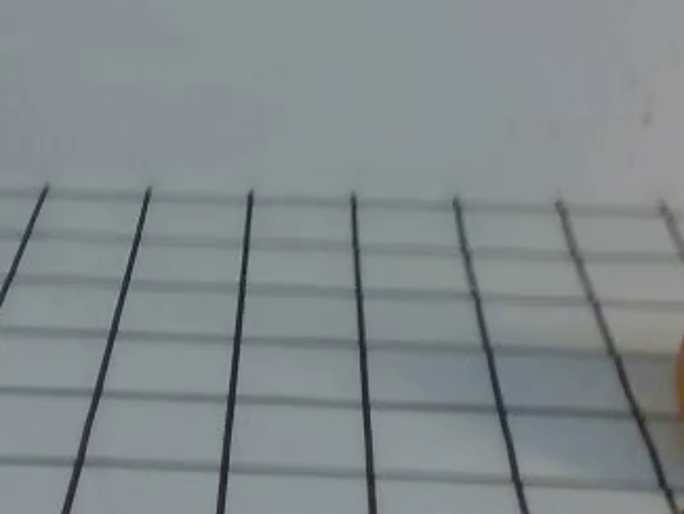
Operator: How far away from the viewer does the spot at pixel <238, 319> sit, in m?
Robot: Approx. 0.454 m.
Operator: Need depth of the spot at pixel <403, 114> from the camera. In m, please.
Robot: Approx. 0.519 m.
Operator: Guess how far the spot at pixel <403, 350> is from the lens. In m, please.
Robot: Approx. 0.442 m.
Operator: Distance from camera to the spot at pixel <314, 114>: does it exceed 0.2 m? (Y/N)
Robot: Y.
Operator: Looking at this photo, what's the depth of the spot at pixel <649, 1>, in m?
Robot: Approx. 0.495 m.
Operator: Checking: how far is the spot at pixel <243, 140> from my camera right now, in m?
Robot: Approx. 0.523 m.
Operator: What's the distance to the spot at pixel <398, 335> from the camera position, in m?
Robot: Approx. 0.449 m.
